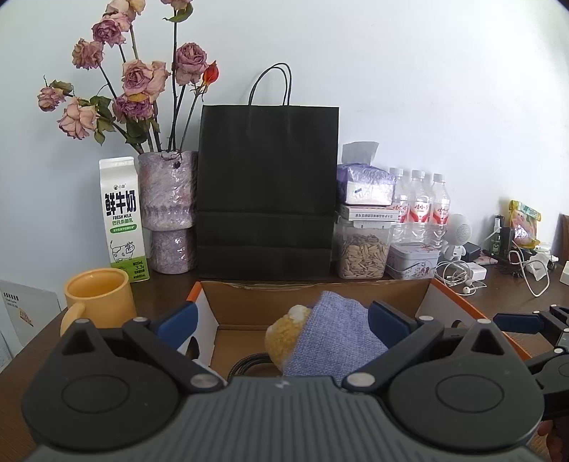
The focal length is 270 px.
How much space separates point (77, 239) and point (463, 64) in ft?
3.877

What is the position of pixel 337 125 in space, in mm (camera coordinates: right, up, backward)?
(94, 186, -439)

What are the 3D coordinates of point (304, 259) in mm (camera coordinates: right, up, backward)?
(37, -53, -497)

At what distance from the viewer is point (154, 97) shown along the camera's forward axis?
0.355 metres

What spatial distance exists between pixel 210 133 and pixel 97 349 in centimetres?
44.6

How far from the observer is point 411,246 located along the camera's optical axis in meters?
0.527

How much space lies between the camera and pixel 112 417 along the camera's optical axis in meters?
0.038

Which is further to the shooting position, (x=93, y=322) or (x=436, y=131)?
(x=436, y=131)

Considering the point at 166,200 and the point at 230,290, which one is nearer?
the point at 230,290

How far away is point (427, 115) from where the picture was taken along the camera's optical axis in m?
0.553

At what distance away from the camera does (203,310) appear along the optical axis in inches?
11.71

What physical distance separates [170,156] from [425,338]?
46.5 cm

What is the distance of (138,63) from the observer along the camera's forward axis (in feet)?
0.997

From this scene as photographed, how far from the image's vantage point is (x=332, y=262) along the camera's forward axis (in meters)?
0.545

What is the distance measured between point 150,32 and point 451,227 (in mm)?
893

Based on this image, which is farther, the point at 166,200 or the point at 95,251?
the point at 95,251

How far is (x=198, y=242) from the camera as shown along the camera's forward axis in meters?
0.487

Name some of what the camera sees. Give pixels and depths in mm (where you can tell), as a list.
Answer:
- purple woven pouch (335, 338): 196 mm
- milk carton (122, 218): 410 mm
- yellow mug (99, 295)
- black paper bag (267, 191): 472 mm
- cardboard box (314, 295)
